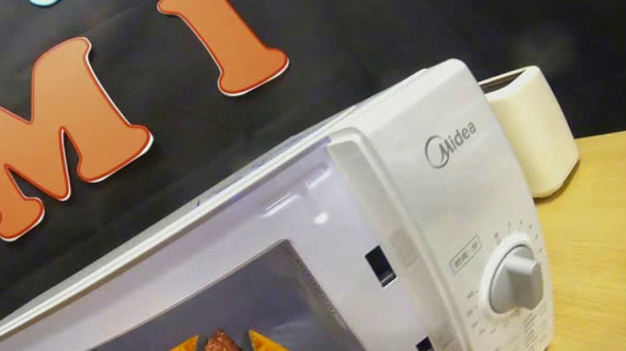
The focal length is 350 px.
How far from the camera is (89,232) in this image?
1.514ft

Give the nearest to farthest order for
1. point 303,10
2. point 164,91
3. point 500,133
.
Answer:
point 500,133 < point 164,91 < point 303,10

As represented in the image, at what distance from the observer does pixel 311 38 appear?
0.633 meters

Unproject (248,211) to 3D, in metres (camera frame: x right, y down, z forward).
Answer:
(-0.027, 0.018, 0.140)

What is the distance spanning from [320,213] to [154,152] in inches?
17.84

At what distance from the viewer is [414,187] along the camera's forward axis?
0.131 m

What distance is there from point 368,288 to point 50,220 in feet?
1.785

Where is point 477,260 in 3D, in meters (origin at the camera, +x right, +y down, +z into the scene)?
(0.081, 0.043, 0.141)

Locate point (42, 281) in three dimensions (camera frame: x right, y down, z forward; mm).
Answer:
(-459, 217, 419)

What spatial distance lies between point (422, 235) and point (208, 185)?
1.531ft

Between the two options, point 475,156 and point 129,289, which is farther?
point 475,156

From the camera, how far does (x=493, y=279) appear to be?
0.142 meters

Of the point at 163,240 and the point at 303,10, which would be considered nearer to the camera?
the point at 163,240

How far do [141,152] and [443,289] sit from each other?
1.680 feet

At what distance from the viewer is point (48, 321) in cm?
10.5

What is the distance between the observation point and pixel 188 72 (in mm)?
541

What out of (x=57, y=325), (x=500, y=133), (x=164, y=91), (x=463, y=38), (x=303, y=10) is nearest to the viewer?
(x=57, y=325)

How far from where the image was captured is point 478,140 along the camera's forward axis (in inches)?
5.65

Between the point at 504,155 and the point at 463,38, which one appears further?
the point at 463,38

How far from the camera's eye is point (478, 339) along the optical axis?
0.144 metres

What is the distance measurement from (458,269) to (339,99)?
54.6 centimetres

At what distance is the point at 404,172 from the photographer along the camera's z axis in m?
0.129
